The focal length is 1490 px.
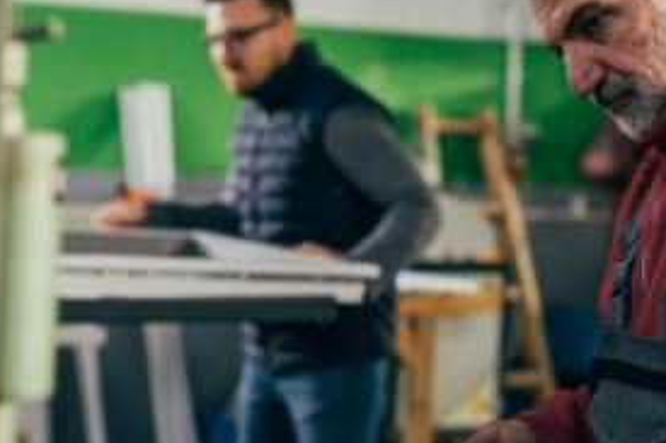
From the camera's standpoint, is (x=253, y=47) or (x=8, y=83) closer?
(x=8, y=83)

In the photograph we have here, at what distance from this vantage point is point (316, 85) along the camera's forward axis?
3330 mm

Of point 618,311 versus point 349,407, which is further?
point 349,407

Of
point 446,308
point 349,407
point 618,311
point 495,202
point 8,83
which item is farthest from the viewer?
point 495,202

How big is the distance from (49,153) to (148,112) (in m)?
4.63

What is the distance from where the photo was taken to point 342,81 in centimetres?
335

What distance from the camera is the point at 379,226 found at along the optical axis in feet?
10.6

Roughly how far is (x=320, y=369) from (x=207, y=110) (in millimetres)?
2611

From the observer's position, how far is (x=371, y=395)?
10.6ft

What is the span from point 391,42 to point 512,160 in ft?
2.25

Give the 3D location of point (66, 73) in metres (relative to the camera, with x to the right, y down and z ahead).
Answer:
(-0.94, -0.52, 5.44)

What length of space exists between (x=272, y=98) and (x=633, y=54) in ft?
6.22

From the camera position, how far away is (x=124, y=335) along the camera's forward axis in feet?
18.5

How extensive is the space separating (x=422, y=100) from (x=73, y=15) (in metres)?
1.43

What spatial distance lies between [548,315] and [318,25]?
152cm

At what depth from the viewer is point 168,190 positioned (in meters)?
5.50

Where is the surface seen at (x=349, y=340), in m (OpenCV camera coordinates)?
(0.04, 0.25, 3.18)

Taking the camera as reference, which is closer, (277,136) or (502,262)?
(277,136)

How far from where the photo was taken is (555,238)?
246 inches

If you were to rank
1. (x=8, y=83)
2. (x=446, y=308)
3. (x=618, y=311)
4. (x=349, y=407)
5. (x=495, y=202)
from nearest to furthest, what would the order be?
(x=8, y=83) < (x=618, y=311) < (x=349, y=407) < (x=446, y=308) < (x=495, y=202)

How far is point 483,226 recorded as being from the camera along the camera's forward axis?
5693 mm

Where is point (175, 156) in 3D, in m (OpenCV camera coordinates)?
(-0.58, -0.24, 5.60)

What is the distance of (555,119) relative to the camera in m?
6.28
